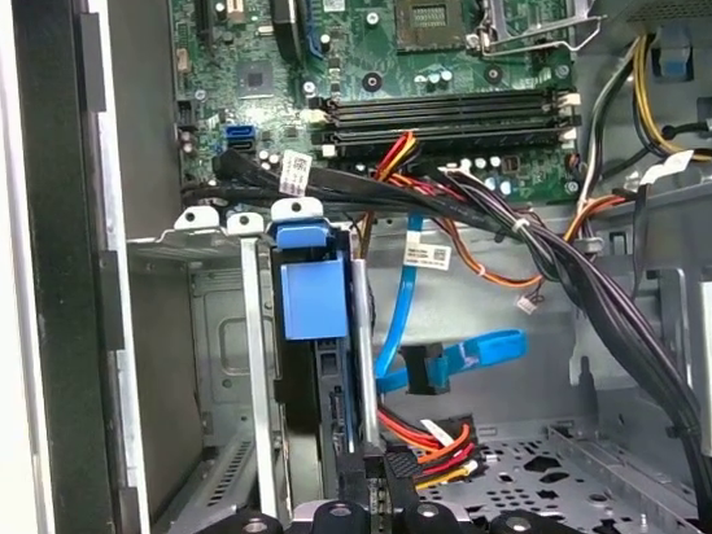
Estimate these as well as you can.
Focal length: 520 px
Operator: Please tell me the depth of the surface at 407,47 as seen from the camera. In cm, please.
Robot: 31.7 cm
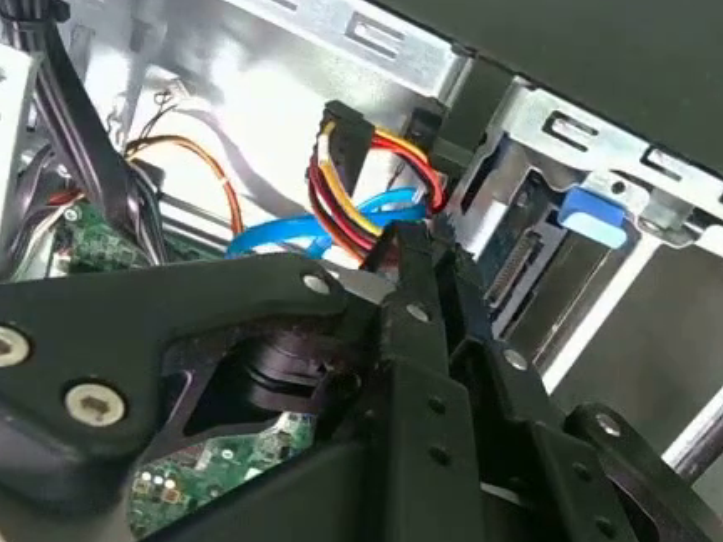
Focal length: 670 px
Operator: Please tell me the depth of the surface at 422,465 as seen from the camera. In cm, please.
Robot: 7.6 cm
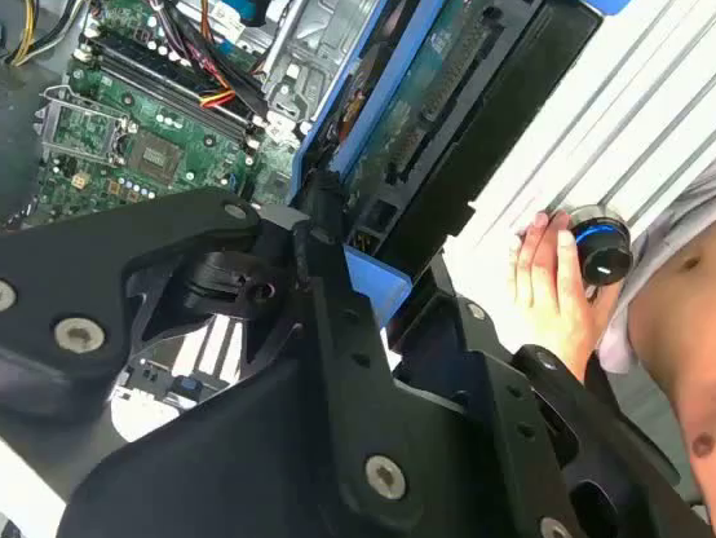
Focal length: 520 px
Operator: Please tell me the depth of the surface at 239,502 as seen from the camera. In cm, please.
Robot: 6.1 cm
